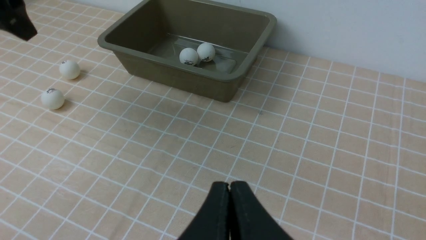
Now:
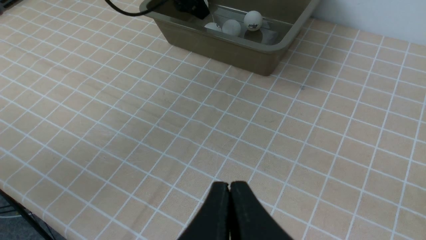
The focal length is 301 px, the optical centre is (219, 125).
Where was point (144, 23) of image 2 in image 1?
[104, 54]
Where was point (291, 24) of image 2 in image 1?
[246, 53]
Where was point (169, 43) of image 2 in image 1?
[130, 73]
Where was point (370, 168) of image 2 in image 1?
[327, 186]
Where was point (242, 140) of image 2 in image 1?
[205, 167]
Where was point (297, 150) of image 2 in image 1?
[258, 174]
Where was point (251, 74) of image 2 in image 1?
[211, 101]
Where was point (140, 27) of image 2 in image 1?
[99, 58]
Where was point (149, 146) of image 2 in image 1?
[109, 178]
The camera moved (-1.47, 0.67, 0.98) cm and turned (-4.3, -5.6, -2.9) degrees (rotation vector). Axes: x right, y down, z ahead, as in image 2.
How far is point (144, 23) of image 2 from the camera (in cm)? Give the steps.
Match in image 1: (104, 54)
Lens distortion: small
With the camera's turn undone = (104, 54) rotated by (4.3, 5.6, 2.9) degrees = (139, 27)
Shift in x = 139 - 144 = -5 px, too small to triangulate
Depth by eye ≈ 70.1 cm
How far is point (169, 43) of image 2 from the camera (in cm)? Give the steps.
Match in image 1: (130, 73)
Lens distortion: small
With the camera's turn undone = (130, 73) rotated by (4.3, 5.6, 2.9) degrees = (163, 47)
Shift in x = 163 - 169 = -6 px, too small to triangulate
Depth by eye ≈ 64.8 cm
